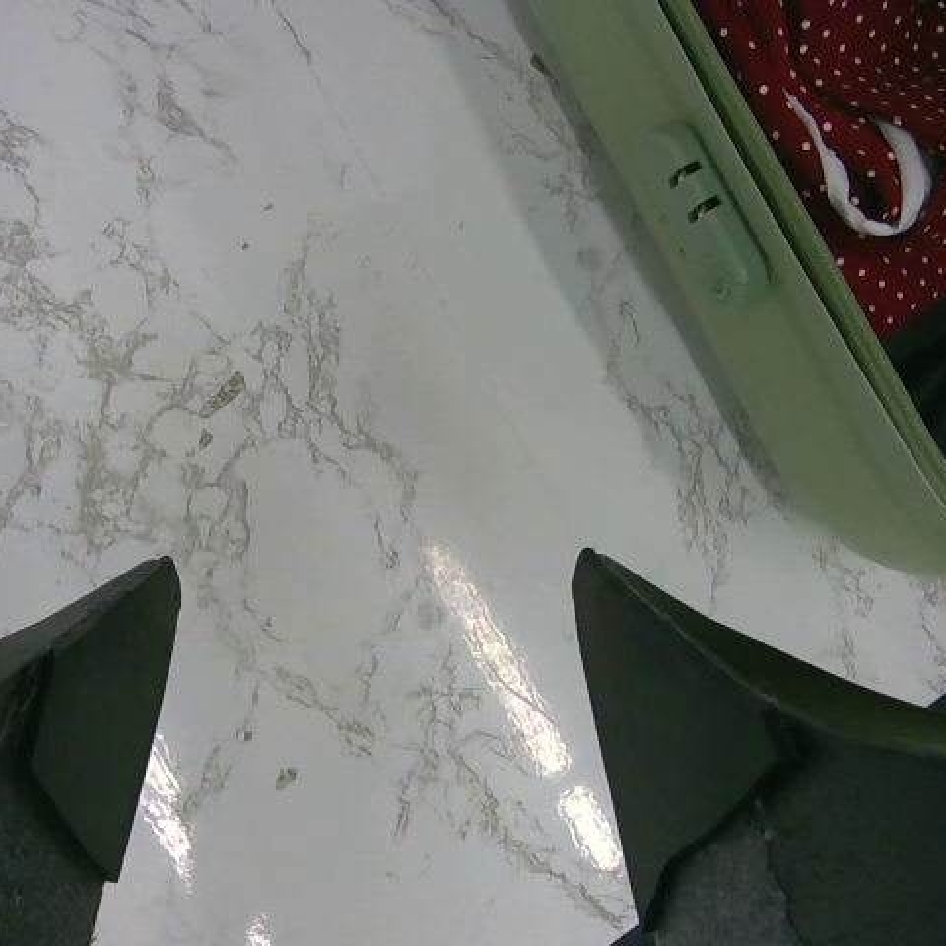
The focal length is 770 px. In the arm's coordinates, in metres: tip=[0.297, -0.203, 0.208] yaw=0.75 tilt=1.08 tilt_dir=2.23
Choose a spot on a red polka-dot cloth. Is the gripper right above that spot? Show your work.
Red polka-dot cloth: at (893, 60)
Going straight down, the gripper lands at: (304, 601)
Offset right in the picture ≈ 0.244 m
Offset up in the picture ≈ 0.227 m
Picture right, in the arm's axes = (cos(yaw), sin(yaw)) = (cos(0.75), sin(0.75)) = (0.732, 0.682)
Picture up, in the arm's axes = (-sin(yaw), cos(yaw)) = (-0.682, 0.732)
Move = offset right · picture right + offset up · picture up = 0.244 · (0.732, 0.682) + 0.227 · (-0.682, 0.732) = (0.024, 0.333) m
New position = tip + move = (0.297, -0.203) + (0.024, 0.333) = (0.321, 0.130) m
Distance to move = √(0.024² + 0.333²) = 0.334 m
Lined up (within 0.02 m)? 0.334 ≥ 0.02, so no
